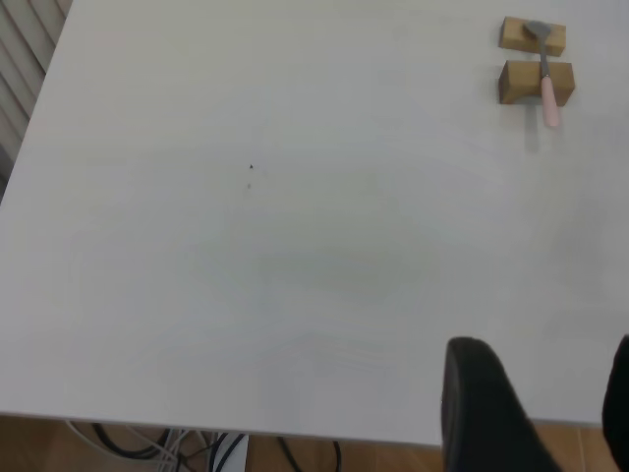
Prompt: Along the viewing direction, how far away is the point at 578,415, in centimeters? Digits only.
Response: 45.7

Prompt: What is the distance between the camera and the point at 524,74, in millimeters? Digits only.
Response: 564

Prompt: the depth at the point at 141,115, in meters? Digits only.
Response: 0.583

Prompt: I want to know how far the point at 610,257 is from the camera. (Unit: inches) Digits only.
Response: 20.2

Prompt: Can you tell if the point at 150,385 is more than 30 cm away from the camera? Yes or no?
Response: Yes

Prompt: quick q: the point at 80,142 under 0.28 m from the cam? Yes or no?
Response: No

